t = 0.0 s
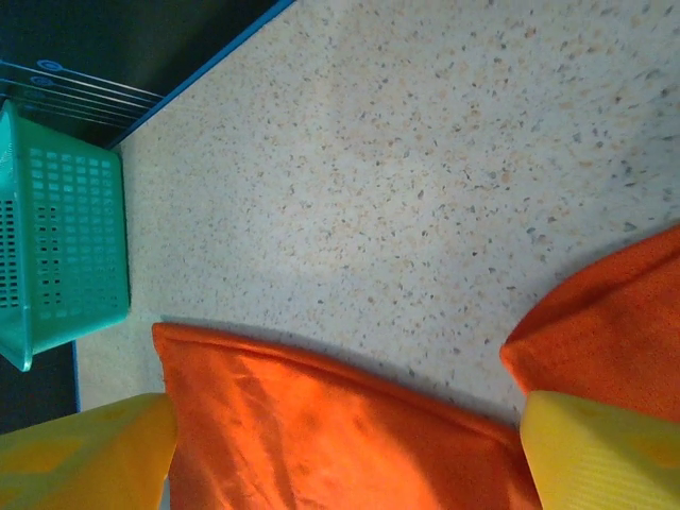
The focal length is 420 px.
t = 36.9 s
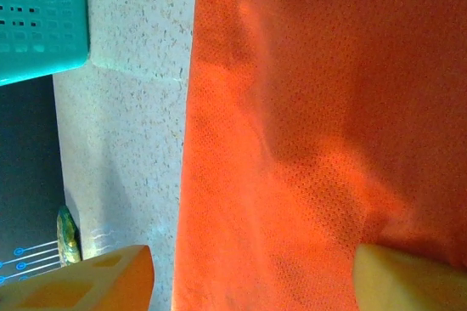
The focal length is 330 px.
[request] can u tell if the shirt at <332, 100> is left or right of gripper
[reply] right
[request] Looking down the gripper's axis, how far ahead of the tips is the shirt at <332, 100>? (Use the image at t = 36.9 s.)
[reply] 1 inch
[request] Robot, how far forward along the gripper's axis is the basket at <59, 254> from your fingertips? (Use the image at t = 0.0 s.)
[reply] 12 inches
